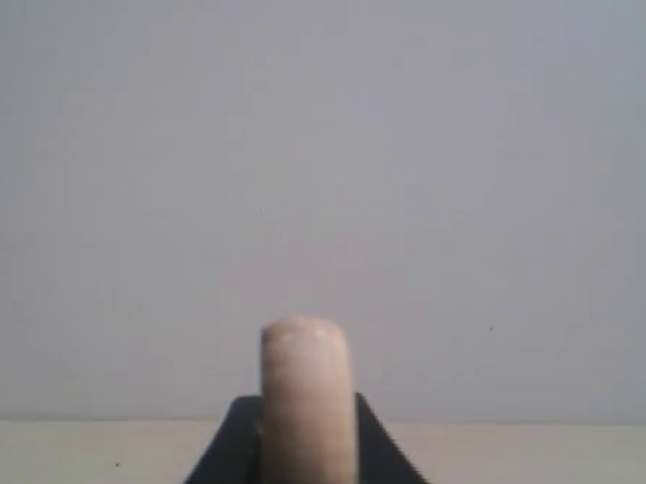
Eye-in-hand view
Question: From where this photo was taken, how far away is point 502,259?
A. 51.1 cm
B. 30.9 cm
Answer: A.

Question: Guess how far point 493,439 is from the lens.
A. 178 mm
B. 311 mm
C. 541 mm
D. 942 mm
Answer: C.

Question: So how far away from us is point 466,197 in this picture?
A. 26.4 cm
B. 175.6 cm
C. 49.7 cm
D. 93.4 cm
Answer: C.

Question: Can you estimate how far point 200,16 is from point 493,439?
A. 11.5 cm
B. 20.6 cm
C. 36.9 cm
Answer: C.

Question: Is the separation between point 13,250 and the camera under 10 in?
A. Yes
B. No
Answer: B.

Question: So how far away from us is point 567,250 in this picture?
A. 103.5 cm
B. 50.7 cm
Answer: B.

